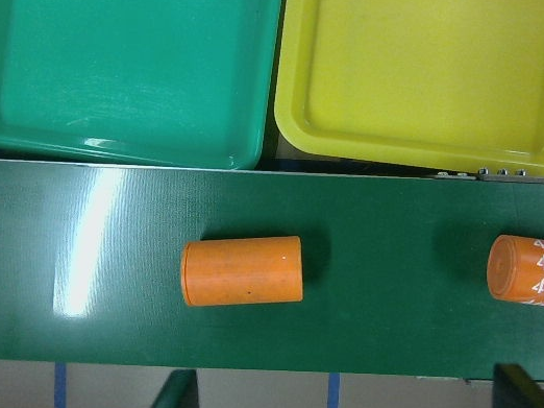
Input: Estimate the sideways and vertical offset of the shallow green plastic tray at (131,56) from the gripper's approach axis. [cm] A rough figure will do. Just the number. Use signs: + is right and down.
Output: -16, -15
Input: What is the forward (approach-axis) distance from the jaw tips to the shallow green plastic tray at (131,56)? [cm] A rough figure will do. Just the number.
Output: 27
